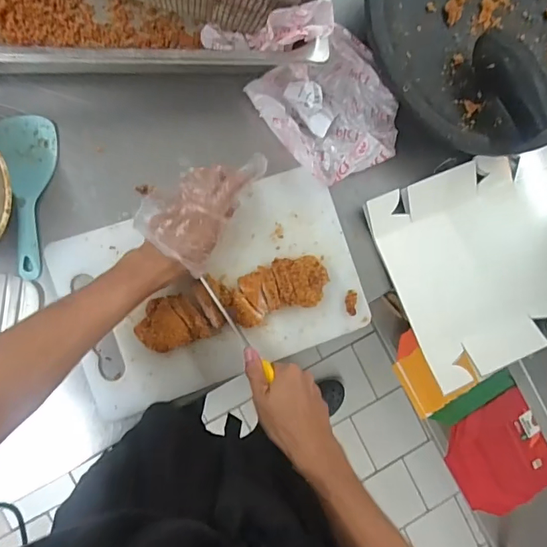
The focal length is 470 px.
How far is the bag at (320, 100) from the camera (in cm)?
60.5
